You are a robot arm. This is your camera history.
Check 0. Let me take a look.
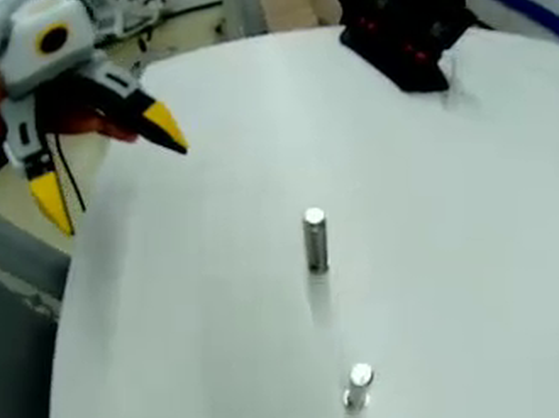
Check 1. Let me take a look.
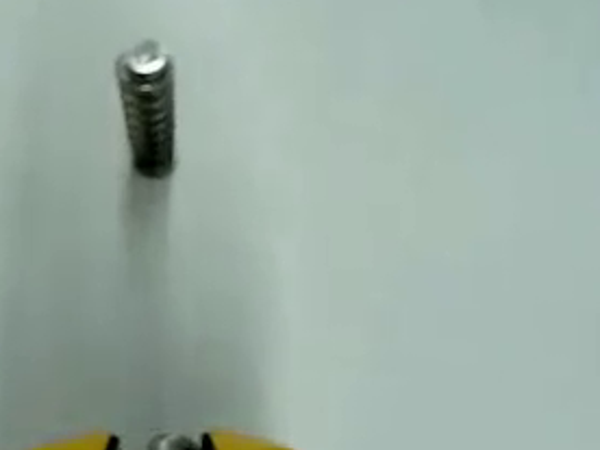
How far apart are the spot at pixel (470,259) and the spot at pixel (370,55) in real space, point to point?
The distance is about 97 mm.

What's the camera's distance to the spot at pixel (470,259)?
Roughly 173 mm from the viewpoint.

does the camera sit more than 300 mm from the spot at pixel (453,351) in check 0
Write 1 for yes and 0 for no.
0

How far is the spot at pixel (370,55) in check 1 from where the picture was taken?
Approximately 196 mm.

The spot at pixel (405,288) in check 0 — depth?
Its depth is about 242 mm.

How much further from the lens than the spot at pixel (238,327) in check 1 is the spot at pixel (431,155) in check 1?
That's about 43 mm.

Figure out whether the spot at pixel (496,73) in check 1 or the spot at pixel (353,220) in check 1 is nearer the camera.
Closer: the spot at pixel (353,220) in check 1

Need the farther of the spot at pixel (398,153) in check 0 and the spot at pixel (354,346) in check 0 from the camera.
The spot at pixel (398,153) in check 0.

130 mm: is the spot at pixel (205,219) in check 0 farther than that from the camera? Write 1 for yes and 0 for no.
1

